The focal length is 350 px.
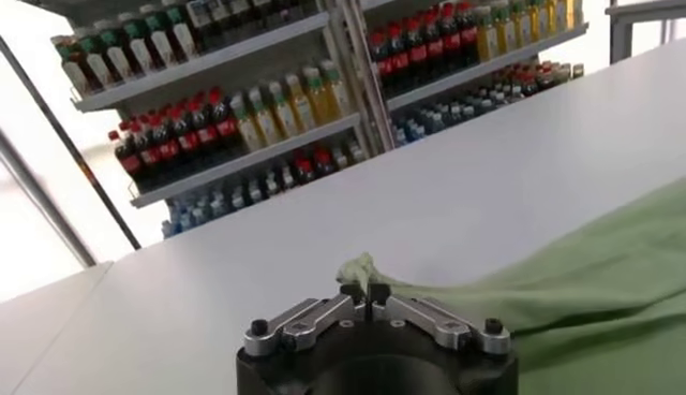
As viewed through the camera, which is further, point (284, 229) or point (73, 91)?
point (73, 91)

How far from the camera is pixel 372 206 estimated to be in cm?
48.7

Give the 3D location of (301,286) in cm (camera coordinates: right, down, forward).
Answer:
(-4.5, 9.0, 38.6)

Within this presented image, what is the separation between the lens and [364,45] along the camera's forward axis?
44.78 inches

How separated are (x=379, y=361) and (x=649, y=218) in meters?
0.294

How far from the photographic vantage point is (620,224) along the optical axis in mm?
301

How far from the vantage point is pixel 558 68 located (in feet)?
4.790

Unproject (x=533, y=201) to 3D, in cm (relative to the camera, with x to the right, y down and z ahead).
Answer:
(20.3, -0.2, 37.6)

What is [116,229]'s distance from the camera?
6.269 ft

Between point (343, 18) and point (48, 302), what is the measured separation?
3.462ft

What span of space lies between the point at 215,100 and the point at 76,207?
3.879 feet

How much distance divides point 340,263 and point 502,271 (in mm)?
170

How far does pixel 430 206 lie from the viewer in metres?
0.438

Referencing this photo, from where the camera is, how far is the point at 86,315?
47.8 cm

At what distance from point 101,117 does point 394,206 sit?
5.633ft

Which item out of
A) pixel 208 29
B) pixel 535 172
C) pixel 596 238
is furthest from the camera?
pixel 208 29

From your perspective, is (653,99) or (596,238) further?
(653,99)

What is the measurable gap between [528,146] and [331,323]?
1.423ft

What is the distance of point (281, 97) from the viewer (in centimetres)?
125.9

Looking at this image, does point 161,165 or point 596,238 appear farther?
point 161,165

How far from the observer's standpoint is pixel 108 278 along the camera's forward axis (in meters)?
0.555

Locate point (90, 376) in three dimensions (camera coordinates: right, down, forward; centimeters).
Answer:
(-26.4, 18.0, 36.6)

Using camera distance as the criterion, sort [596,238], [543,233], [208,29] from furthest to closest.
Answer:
1. [208,29]
2. [543,233]
3. [596,238]
